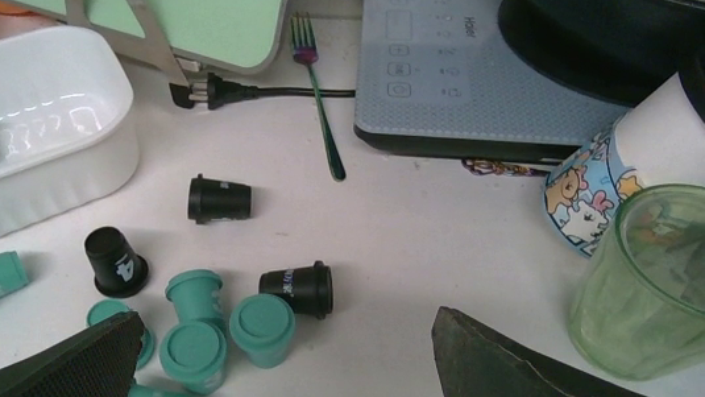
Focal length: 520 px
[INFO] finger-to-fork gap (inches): 16.1
